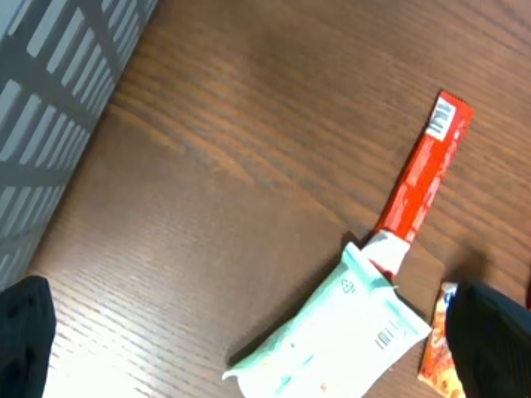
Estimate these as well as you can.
If this photo were printed on thin paper and viewed from the back against a light, which side would the package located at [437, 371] be on, right or left? -> left
Does the package appear somewhere other than right of the photo's centre? -> no
